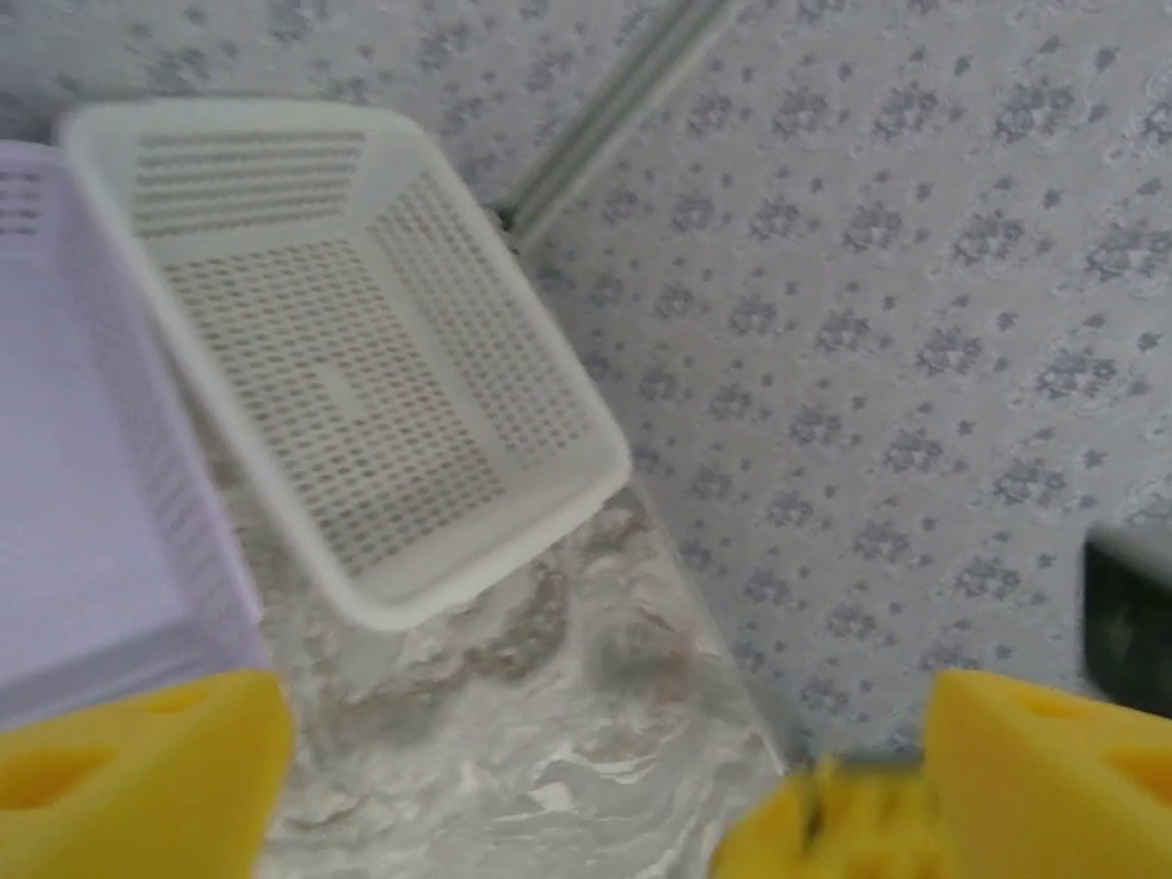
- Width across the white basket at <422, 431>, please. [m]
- around 0.35 m
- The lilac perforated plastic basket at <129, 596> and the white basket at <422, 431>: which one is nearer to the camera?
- the lilac perforated plastic basket
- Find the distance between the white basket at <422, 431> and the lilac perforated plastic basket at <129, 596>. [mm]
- around 230 mm
